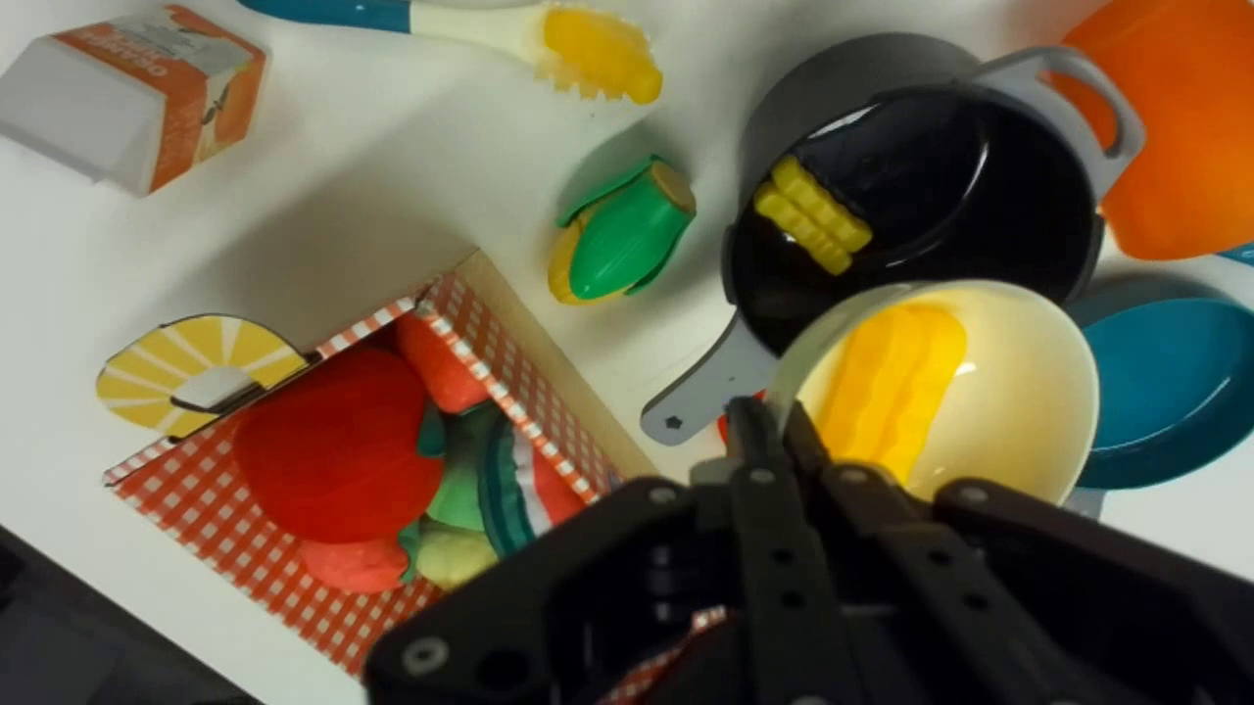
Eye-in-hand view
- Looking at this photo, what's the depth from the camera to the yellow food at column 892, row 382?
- 18.2 cm
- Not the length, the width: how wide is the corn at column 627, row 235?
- 4.2 cm
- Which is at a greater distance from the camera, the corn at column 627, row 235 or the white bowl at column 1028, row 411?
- The corn
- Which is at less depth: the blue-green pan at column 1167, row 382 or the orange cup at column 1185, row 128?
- The orange cup
